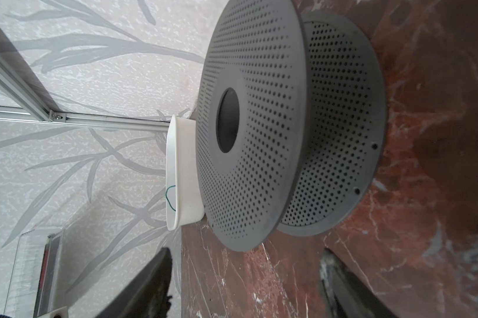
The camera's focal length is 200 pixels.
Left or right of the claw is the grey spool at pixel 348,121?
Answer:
Hmm, right.
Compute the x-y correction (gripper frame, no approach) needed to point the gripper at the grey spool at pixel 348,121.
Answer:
Go 7.5 centimetres right and 3.9 centimetres up.
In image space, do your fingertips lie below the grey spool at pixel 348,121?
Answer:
Yes.
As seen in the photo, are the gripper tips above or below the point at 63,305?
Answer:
The gripper tips appear above the point at 63,305 in the photo.
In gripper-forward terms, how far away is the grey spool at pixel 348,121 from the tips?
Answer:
6.7 centimetres forward.
